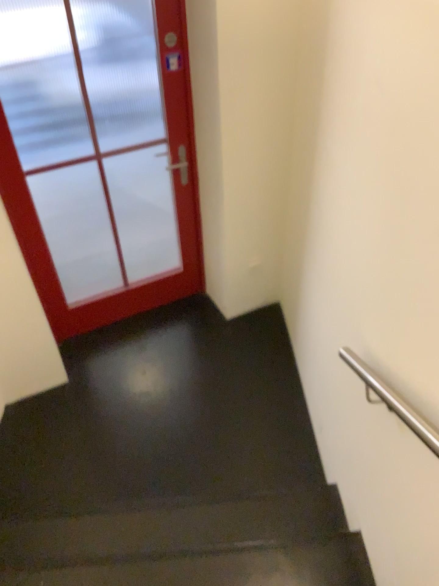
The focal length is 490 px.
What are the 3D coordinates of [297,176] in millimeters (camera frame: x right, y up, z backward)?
(369, 552, -2373)

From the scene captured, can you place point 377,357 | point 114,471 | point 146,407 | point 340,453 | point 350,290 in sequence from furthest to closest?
point 146,407 → point 114,471 → point 340,453 → point 350,290 → point 377,357

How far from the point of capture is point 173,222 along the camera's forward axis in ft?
11.8

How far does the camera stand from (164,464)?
8.03 feet

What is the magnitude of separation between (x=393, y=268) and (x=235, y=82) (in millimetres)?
1323

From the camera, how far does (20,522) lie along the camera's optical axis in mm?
2137

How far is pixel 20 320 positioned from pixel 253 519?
1.45 meters

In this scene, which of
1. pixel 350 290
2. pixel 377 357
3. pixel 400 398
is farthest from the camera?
pixel 350 290

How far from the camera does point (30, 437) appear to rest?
2.60 meters

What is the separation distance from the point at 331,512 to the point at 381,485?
0.64m

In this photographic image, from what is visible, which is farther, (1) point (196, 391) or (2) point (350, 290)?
(1) point (196, 391)

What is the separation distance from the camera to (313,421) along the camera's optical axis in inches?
98.4

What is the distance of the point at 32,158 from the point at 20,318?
78cm

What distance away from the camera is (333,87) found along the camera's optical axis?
1.71m

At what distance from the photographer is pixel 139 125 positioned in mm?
2953

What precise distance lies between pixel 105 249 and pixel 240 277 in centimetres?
135

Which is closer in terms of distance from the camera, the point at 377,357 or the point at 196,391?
the point at 377,357

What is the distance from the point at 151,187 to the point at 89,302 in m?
0.90

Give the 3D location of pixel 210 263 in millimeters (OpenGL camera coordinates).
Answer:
(-61, 170, -2984)

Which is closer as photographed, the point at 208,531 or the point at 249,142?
the point at 208,531

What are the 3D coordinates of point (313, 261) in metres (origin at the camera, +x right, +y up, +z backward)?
(0.42, 0.14, -2.22)

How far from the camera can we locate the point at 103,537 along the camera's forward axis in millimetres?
1963

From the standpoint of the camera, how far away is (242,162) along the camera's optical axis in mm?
2504
